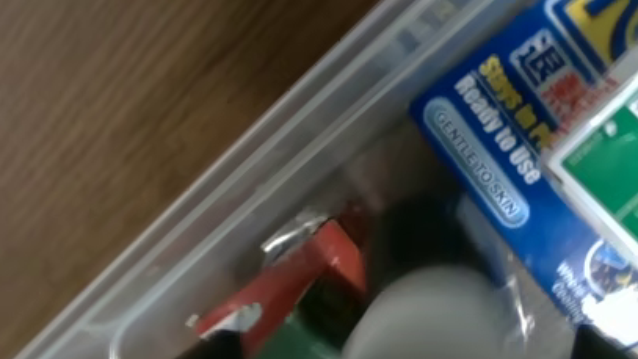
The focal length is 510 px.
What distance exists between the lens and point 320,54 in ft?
0.62

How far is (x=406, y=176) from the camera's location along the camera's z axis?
7.33 inches

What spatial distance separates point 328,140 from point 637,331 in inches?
4.80

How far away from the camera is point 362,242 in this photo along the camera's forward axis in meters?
0.16

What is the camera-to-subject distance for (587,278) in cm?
14.0

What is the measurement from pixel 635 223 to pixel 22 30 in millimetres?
245

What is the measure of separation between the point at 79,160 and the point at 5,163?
1.62 inches

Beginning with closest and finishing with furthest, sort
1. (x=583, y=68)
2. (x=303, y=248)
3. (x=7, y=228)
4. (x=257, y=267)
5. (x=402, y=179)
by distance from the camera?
(x=583, y=68) < (x=303, y=248) < (x=402, y=179) < (x=257, y=267) < (x=7, y=228)

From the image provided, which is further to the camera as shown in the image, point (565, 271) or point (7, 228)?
point (7, 228)

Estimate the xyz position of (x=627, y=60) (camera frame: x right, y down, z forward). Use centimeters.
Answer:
(7.0, -2.7, 10.6)

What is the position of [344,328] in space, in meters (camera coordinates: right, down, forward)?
(0.007, 0.041, 0.139)

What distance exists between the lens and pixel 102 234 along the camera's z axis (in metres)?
0.24

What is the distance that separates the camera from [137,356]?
25.3cm

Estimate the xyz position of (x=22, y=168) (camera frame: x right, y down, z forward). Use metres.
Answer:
(-0.132, -0.005, 0.251)

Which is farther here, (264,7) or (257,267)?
(257,267)

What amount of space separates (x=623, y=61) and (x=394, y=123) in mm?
88

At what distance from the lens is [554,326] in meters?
0.18

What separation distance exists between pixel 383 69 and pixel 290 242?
0.08m

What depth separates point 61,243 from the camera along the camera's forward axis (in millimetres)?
253

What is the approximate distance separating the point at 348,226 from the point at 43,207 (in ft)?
0.53

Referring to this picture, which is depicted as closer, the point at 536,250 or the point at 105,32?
the point at 536,250

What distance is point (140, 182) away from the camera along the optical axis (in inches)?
9.05

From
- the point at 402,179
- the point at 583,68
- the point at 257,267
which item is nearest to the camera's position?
the point at 583,68
